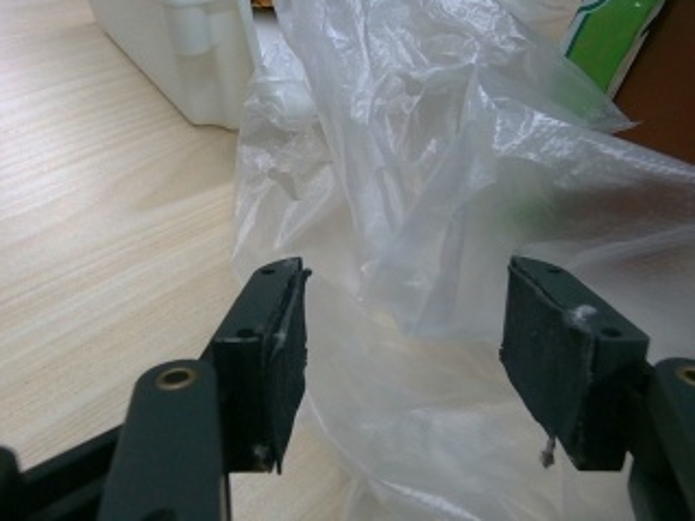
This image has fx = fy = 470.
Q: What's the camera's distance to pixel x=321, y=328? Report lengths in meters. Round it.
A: ~0.19m.
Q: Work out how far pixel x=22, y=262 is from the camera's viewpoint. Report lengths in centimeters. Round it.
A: ~20cm.
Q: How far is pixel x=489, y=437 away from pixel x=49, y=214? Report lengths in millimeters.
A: ~213mm.
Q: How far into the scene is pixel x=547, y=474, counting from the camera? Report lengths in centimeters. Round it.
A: ~16cm.
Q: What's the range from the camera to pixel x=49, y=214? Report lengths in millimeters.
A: ~223mm.
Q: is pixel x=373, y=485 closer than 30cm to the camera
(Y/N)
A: Y.
